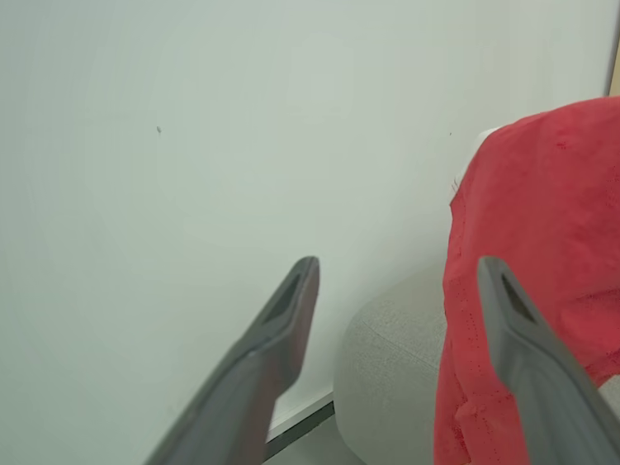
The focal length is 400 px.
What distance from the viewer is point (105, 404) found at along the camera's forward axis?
1.858 ft

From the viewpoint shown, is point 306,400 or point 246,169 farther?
point 306,400

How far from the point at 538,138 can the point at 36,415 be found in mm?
615

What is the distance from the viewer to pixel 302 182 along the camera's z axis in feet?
2.156

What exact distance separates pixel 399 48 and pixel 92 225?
1.779ft

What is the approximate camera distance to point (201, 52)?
53.0 cm

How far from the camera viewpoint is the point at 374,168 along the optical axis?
2.401 ft

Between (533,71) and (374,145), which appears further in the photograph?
(533,71)

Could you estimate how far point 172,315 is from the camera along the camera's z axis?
0.591m

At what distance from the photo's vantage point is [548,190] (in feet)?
0.595

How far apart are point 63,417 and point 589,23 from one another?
1516 mm

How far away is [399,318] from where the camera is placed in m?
0.568

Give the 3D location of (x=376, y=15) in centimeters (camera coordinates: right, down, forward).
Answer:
(10.9, -35.1, 65.0)

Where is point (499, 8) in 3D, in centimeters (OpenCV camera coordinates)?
(40.1, -48.4, 80.8)

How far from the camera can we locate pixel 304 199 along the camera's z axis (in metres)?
0.667

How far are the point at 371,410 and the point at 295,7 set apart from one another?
1.871 feet

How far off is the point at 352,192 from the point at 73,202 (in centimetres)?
40.3

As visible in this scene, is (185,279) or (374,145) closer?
(185,279)

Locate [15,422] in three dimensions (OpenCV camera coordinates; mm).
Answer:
(-341, 222, 512)

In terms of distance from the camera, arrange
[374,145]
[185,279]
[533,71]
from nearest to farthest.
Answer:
[185,279], [374,145], [533,71]

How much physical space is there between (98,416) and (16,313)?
6.94 inches

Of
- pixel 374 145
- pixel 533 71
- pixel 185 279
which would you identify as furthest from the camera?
pixel 533 71

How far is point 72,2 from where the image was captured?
0.451 m
